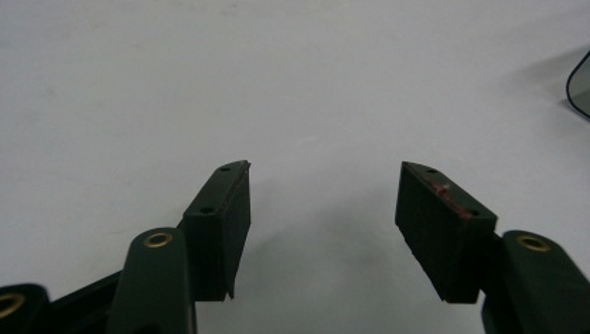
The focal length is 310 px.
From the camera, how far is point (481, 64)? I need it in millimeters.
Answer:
187 millimeters.
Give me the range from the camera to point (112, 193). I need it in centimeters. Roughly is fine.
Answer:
13 centimeters.
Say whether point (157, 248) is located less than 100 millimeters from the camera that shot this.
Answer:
Yes.
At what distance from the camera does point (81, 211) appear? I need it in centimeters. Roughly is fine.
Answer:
12 centimeters.
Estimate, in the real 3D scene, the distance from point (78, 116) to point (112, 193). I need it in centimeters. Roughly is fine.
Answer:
6 centimeters.
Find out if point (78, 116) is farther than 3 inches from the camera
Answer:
Yes.
